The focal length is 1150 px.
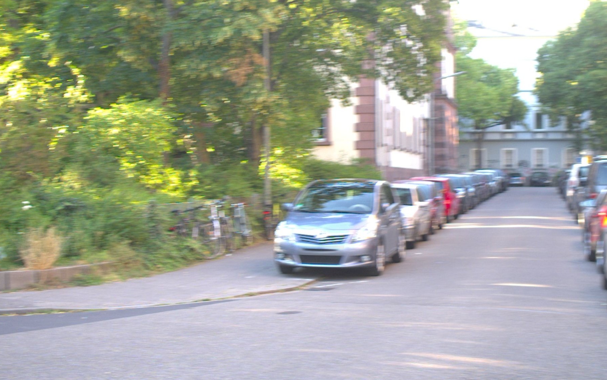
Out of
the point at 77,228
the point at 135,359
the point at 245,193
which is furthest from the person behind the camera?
the point at 245,193

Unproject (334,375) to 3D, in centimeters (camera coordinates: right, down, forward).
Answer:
(26, 153, 956)

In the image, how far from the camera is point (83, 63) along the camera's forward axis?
1015 inches

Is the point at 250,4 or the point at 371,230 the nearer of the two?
the point at 371,230

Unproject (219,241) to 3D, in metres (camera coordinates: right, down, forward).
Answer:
(-1.68, 1.03, 23.25)

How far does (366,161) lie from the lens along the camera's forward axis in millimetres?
47676

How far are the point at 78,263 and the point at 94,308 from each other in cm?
307

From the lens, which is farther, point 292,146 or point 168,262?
point 292,146

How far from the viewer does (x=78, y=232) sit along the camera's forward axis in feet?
61.5

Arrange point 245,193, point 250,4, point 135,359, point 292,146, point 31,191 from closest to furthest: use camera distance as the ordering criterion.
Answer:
point 135,359 < point 31,191 < point 250,4 < point 245,193 < point 292,146

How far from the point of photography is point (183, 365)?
33.2 feet

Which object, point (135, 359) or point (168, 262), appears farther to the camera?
point (168, 262)

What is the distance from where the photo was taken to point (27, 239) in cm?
1802

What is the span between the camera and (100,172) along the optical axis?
21.7 meters

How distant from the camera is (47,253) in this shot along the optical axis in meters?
17.0

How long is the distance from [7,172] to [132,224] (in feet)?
13.8

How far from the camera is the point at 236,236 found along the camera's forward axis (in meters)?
24.1

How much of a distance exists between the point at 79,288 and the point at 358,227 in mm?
4887

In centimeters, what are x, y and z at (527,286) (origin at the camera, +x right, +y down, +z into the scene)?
(346, 147, 1780)

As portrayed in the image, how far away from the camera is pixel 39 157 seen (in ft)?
74.6

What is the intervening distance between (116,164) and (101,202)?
8.53ft

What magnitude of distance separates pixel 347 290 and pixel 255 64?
11169 millimetres

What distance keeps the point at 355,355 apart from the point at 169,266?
31.9 feet
